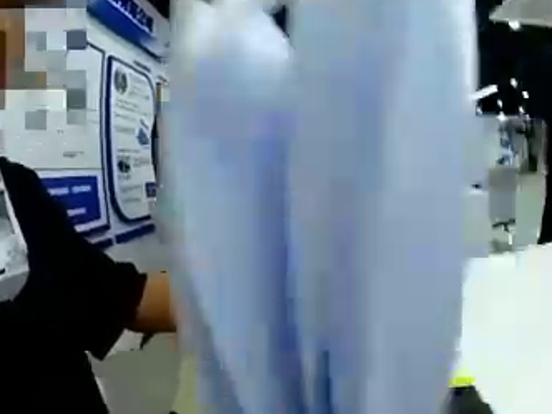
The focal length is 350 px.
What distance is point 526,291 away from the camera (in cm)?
46.6

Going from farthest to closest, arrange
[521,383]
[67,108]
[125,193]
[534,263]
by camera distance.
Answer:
[125,193] → [67,108] → [534,263] → [521,383]

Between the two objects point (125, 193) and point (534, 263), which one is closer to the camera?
point (534, 263)

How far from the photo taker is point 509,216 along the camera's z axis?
2476mm

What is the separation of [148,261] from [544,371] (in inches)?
97.76

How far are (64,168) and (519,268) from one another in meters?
1.935

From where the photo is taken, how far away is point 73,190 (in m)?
1.671

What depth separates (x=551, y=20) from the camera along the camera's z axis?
2393mm

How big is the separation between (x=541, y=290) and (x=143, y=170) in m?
2.501

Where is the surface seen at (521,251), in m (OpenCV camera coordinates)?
(0.571, 0.114, 0.676)

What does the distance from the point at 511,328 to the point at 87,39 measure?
2315 millimetres

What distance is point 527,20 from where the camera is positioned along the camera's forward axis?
8.316ft

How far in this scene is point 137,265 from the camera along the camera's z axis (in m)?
2.259

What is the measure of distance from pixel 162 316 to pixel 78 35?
192.2 centimetres

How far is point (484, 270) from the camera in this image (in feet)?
2.034

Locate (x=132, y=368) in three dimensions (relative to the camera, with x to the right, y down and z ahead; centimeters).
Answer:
(-57.4, 59.6, 115.3)

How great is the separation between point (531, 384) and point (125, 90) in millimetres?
2555

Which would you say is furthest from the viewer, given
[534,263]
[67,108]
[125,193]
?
[125,193]

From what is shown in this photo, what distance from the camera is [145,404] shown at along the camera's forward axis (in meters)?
0.919

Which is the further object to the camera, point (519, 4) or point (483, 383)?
point (519, 4)

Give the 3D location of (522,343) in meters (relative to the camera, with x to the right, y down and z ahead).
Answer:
(0.292, 0.175, 0.328)

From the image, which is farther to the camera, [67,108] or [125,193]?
[125,193]

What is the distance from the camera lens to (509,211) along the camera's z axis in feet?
8.100
